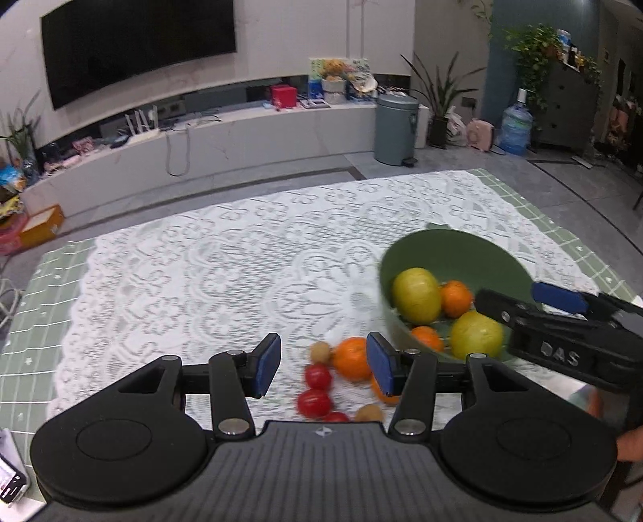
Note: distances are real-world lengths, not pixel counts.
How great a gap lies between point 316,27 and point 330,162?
2.951ft

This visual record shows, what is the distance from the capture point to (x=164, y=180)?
1.510 metres

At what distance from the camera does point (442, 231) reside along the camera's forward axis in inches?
14.08

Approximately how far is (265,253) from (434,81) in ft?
6.666

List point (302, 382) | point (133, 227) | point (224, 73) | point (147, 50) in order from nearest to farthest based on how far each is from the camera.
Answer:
point (302, 382) < point (133, 227) < point (147, 50) < point (224, 73)

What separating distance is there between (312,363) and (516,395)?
0.255 m

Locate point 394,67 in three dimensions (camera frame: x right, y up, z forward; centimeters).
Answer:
(49.0, 138.0, 168.6)

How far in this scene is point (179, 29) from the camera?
109.7 cm

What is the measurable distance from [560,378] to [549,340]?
0.261 meters

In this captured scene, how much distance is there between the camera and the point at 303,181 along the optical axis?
60.01 inches

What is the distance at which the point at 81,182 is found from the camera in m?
1.303

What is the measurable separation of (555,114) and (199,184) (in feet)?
9.983

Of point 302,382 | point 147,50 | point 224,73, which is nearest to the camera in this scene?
point 302,382

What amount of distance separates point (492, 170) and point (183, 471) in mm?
2128

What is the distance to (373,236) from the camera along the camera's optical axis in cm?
48.2

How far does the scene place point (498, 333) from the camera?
0.875ft

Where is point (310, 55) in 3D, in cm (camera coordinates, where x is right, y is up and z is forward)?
(-7.8, 131.2, 151.2)

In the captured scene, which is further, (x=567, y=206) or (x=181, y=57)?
(x=567, y=206)

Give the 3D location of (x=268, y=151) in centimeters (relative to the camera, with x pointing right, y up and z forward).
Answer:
(-31.6, 67.1, 161.7)

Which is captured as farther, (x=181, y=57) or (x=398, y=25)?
(x=398, y=25)

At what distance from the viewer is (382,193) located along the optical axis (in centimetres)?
58.9

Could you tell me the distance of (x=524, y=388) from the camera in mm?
67
